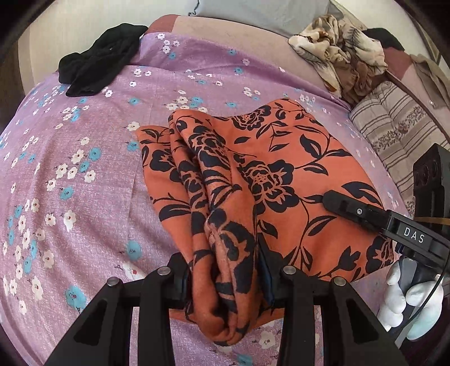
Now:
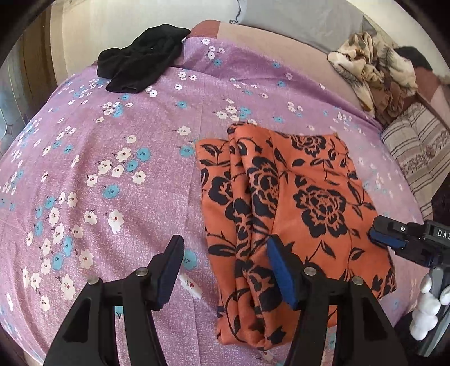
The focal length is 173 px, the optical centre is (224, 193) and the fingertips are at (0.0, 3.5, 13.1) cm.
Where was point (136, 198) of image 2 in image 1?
[87, 196]
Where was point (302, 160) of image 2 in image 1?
[246, 137]
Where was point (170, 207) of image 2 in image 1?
[116, 201]
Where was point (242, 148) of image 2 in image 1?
[181, 124]
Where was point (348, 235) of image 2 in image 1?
[300, 206]
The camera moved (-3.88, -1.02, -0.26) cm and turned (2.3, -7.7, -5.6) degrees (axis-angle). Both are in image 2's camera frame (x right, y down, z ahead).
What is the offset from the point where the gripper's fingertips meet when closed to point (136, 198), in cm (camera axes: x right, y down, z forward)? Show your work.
In image 1: (87, 196)
Lens distortion: too large to triangulate
Depth by eye ≈ 18.1 cm
Right of the camera ≈ -10.1 cm
Down from the camera ≈ 0.6 cm
Offset = (right, down, depth) - fingertips = (-10.1, 0.6, 18.1) - (0.0, 3.5, 13.1) = (-10.1, -2.9, 5.0) cm
Between the fingers? no
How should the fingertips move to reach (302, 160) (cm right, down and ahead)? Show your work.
In image 1: (246, 137)
Lens distortion: too large to triangulate
Depth by eye ≈ 20.7 cm
Right of the camera ≈ 10.3 cm
Down from the camera ≈ -4.3 cm
Offset = (right, down, depth) - fingertips = (10.3, -4.3, 20.7) - (0.0, 3.5, 13.1) = (10.3, -7.8, 7.6) cm
Between the fingers? no
